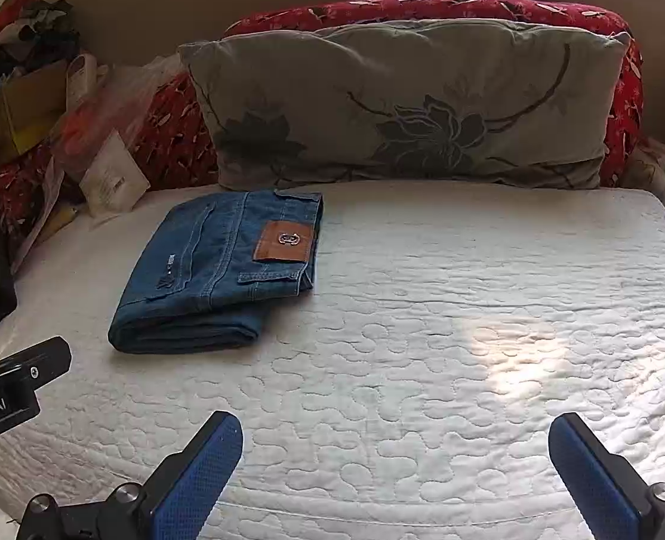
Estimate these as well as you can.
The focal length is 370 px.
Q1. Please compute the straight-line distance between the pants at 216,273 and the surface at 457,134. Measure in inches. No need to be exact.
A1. approx. 14 inches

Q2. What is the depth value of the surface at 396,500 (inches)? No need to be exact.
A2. approx. 8 inches

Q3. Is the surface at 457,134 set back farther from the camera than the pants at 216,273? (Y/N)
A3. Y

